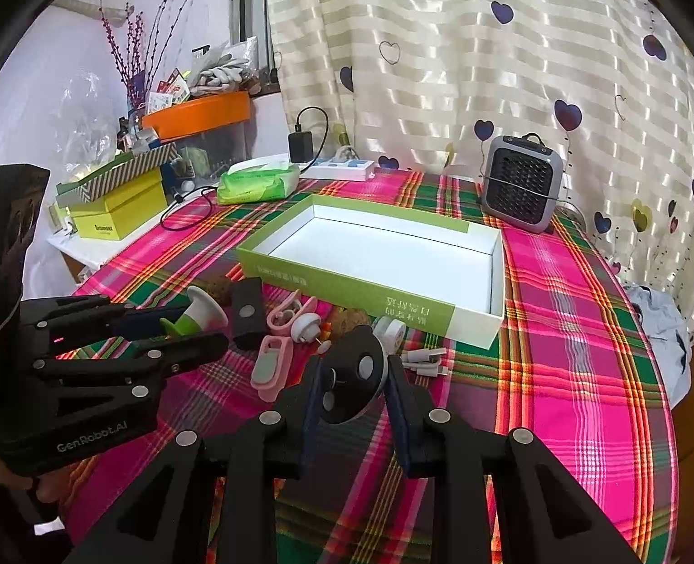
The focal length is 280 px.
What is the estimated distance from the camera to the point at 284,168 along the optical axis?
44.3cm

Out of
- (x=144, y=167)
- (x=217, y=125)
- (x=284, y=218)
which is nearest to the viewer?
(x=284, y=218)

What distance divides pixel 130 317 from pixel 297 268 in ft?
0.46

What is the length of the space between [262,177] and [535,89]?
55.1 cm

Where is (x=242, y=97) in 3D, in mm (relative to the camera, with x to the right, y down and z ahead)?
(-249, -441, 523)

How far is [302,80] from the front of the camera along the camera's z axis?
496 mm

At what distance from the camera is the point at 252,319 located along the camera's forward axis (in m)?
0.20

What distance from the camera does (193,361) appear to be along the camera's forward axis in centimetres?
12.2

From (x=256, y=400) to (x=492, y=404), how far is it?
0.526ft

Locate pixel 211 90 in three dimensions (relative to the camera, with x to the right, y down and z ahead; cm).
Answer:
(-28.6, -40.8, 43.5)

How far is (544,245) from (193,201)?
24.63 inches

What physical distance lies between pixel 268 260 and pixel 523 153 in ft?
1.18

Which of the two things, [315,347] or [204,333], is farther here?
[315,347]

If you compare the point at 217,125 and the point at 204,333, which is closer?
the point at 204,333

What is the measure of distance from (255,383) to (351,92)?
1.927ft

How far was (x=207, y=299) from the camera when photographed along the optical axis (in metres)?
0.15

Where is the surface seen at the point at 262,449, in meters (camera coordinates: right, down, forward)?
(-0.023, 0.045, 0.063)

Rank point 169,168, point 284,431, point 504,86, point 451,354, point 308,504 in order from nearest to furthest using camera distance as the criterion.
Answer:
point 284,431 < point 308,504 < point 451,354 < point 504,86 < point 169,168

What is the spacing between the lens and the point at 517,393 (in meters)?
0.16

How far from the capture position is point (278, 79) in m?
0.51

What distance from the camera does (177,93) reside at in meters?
0.43

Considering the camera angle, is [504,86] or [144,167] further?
[144,167]

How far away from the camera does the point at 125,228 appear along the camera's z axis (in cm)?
40.1
